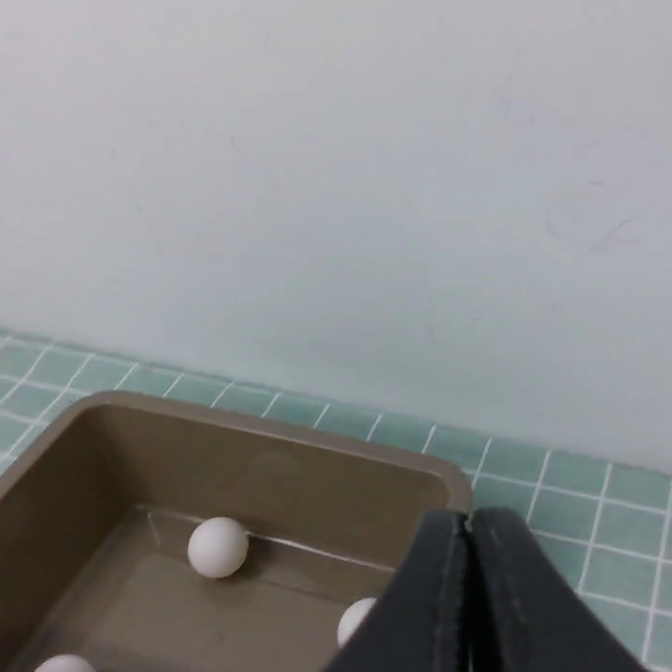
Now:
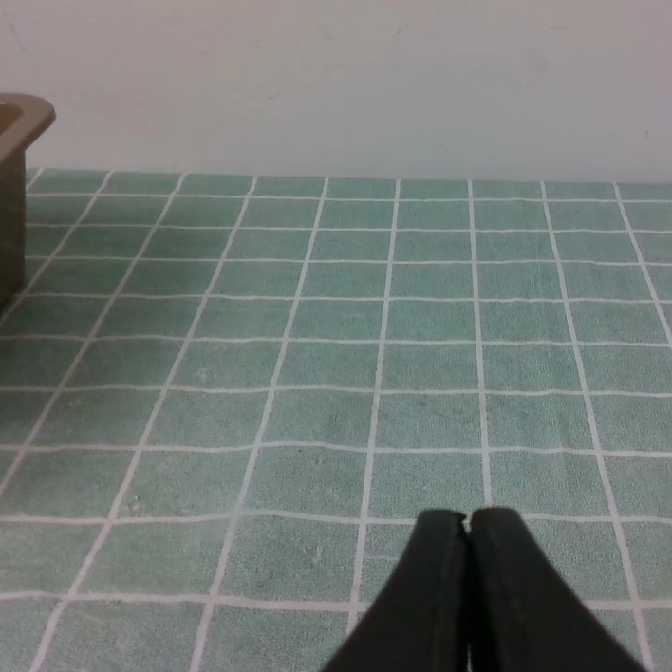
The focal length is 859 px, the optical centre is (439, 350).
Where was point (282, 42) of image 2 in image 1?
[653, 385]
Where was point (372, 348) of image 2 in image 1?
out of view
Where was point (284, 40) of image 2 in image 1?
[655, 384]
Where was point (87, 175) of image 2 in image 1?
[465, 440]
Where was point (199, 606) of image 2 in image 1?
out of view
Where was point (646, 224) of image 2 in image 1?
out of view
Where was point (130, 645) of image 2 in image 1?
out of view
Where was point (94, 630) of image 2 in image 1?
out of view
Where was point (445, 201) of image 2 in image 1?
out of view
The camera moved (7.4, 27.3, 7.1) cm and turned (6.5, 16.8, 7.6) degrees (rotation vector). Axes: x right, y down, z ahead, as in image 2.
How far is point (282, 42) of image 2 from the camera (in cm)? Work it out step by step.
Match in image 1: (653, 385)
Lens distortion: small
Corrected for the turn = (653, 385) rotated by (-6.5, -16.8, -7.6) degrees = (407, 470)
Shift in y = 470 - 42 = 428 px
Pixels from centre = 470 - 350 = 120 px
Depth = (focal length * move down - pixels from centre * move ahead) / shift = (859 * 27.3 - 120 * 7.1) / 428 = (23450.7 - 852) / 428 = 22598.7 / 428 = 52.8 cm
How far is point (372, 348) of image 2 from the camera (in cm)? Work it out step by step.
Match in image 1: out of view, so can't triangulate
Depth by eye ~ 41.6 cm
